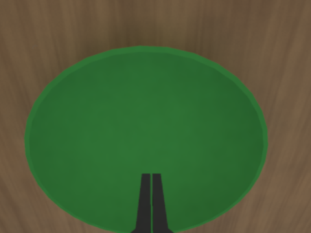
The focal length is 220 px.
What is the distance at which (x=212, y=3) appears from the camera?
0.426 feet

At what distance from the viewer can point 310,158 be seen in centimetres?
19.4

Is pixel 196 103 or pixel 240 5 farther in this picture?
pixel 196 103

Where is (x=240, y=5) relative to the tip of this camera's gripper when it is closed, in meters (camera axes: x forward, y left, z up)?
(-0.010, -0.053, 0.111)

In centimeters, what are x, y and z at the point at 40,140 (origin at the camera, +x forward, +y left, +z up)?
(14.7, 7.8, -1.6)

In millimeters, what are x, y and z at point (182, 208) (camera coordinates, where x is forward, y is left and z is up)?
(195, -24, -81)

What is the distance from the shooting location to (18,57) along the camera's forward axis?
0.467 ft

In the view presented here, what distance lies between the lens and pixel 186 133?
6.75 inches

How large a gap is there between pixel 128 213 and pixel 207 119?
11.1 cm

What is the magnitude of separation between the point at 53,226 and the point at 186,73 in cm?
21.6

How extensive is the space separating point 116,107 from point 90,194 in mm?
83

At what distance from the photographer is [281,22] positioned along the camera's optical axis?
0.14m

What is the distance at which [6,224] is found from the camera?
229 mm

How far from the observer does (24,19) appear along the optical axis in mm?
131

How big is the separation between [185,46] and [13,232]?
0.26 metres

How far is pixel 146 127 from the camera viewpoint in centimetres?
16.8

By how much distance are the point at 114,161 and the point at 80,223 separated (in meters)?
0.10

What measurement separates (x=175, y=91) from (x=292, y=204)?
0.18 m

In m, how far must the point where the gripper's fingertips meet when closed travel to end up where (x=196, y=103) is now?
0.07

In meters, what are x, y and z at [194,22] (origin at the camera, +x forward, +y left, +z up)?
(0.135, -0.023, 0.058)

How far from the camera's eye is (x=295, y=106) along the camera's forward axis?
0.548 ft
